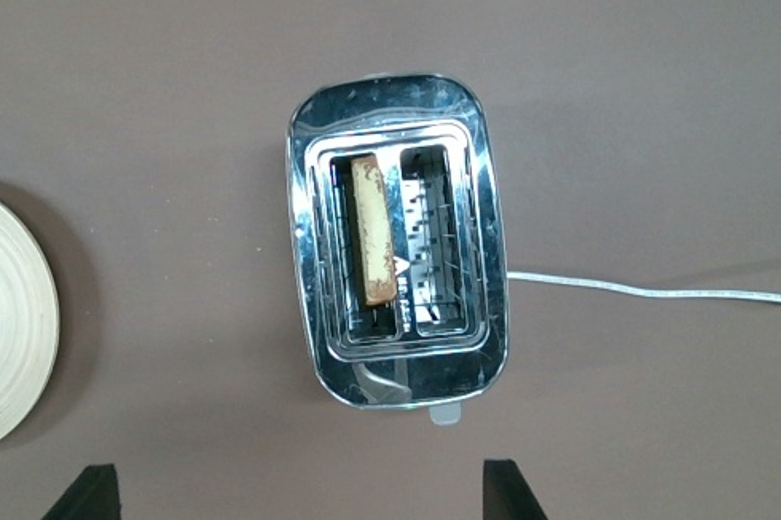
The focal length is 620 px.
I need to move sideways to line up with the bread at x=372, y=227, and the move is 34 mm to the right.
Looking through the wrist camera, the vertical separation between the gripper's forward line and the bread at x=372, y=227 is 41 mm up.
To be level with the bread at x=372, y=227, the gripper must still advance 291 mm.
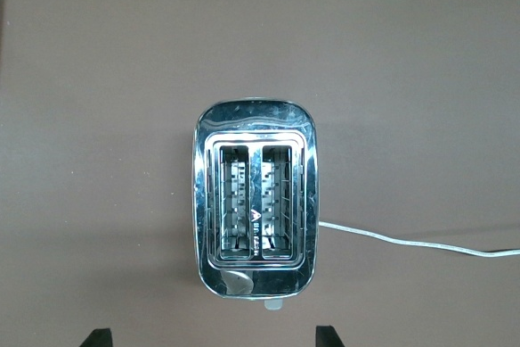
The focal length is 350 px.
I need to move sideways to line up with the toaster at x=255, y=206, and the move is 35 mm to the right.
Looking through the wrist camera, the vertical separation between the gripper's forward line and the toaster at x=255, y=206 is 30 mm up.
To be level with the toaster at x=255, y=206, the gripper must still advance 267 mm.
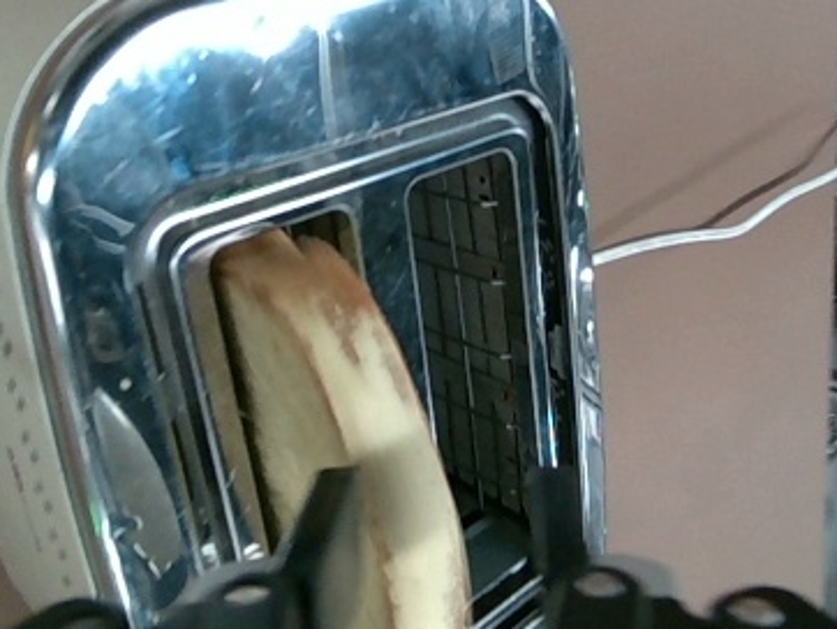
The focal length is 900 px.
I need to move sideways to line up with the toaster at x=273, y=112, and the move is 37 mm to the left.
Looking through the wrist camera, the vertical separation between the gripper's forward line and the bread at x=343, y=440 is 4 mm up.
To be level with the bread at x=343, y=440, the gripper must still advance 25 mm.
